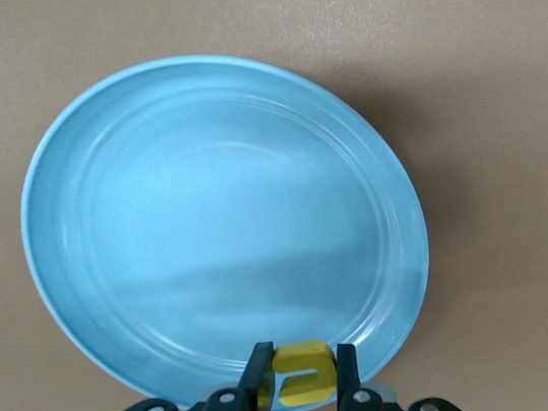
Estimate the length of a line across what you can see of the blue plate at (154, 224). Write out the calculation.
Real span ~ 19.1 cm
Edges: (26, 255), (417, 196)
Span in pixels = sqrt((417 - 26)**2 + (255 - 196)**2) = 395 px
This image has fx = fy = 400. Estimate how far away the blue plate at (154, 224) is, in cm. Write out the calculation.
Depth = focal length * real span / span in pixels = 400 * 19.1 / 395 = 19.3 cm
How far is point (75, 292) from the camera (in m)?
0.212
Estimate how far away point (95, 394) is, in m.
0.261
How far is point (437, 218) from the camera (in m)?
0.208
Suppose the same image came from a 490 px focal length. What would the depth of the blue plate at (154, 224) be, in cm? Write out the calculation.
Depth = focal length * real span / span in pixels = 490 * 19.1 / 395 = 23.7 cm
